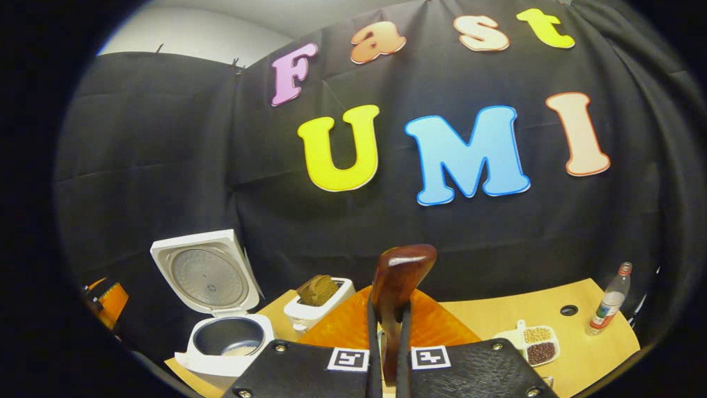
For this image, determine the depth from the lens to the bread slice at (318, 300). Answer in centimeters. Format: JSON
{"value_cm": 50.2}
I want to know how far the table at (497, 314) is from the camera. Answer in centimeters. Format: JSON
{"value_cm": 44.9}
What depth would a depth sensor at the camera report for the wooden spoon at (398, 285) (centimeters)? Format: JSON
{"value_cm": 9.1}
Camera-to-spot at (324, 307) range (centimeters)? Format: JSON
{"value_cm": 47.6}
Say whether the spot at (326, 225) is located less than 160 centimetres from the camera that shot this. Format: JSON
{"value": true}
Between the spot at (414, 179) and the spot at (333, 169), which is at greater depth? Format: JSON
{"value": "spot at (333, 169)"}
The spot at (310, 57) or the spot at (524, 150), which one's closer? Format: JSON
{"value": "spot at (524, 150)"}
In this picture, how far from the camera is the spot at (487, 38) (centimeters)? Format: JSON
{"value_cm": 48.2}
